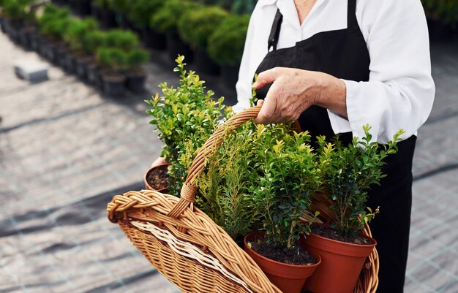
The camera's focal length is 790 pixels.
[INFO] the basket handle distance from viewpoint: 1.47 metres.
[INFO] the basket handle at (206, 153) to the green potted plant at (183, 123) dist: 0.18 metres.
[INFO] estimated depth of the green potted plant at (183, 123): 1.63 metres.
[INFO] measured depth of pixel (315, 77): 1.53 metres.
